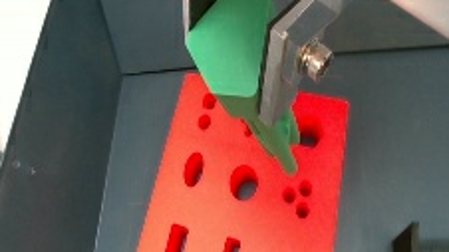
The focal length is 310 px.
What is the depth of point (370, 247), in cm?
38.0
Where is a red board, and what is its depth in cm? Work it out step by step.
Location: (211, 165)
Edges: (151, 200), (334, 231)
Apparent size = sqrt((334 - 151)^2 + (231 - 200)^2) = 186 px
Real size: about 22.7 cm
Distance = focal length * real size / apparent size = 310 * 22.7 / 186 = 37.8 cm
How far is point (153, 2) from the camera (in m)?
0.50
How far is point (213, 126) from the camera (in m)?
0.43
